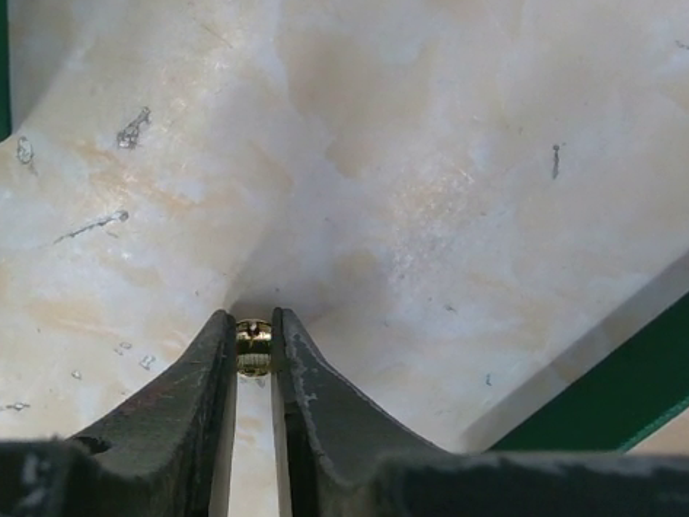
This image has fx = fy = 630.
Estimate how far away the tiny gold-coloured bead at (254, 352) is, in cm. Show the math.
Real span ≈ 1.4 cm
Edge pixels: (253, 319), (255, 377)
Apparent span = √((255 − 253)² + (377 − 319)²) = 58 px
Depth = focal length × real span / apparent span = 630 × 1.4 / 58 = 15.2 cm
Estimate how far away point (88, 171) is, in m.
0.141
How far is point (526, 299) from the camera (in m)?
0.145
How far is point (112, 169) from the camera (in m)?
0.140
